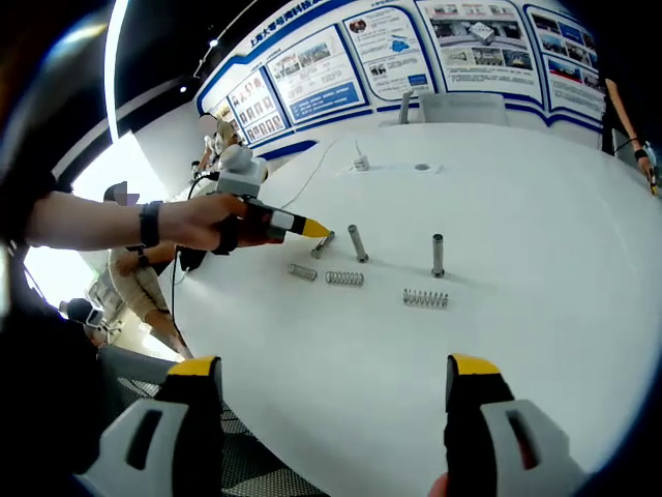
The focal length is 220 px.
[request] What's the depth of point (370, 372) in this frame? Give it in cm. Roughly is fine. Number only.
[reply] 19
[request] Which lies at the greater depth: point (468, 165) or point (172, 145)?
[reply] point (172, 145)
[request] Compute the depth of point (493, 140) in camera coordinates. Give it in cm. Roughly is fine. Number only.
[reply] 50
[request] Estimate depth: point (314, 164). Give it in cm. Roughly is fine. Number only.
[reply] 77
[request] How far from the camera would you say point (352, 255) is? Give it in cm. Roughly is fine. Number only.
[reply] 33
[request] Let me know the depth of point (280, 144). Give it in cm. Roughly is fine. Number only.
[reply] 298
